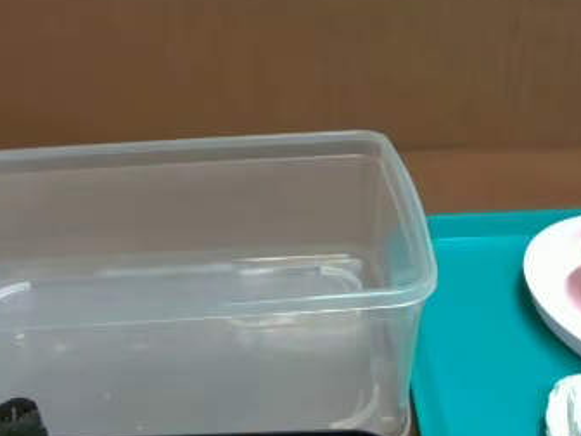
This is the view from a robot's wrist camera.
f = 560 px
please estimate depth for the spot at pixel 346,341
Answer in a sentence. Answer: In camera coordinates, the spot at pixel 346,341 has a depth of 25.1 cm.
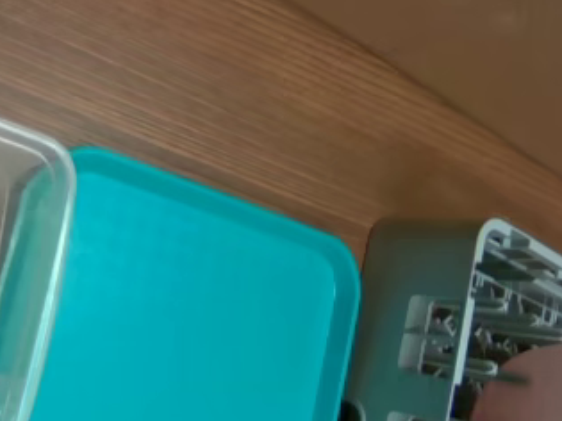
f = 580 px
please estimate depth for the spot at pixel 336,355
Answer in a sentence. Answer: In camera coordinates, the spot at pixel 336,355 has a depth of 51.1 cm.
